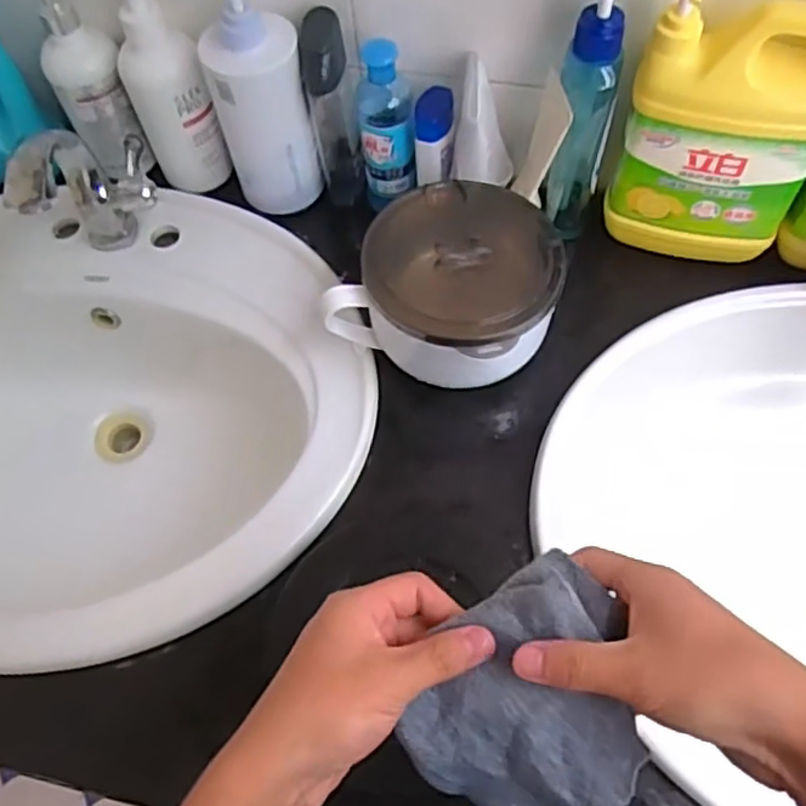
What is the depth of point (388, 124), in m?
0.628
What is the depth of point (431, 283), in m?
0.561
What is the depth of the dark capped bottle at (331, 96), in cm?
66.6
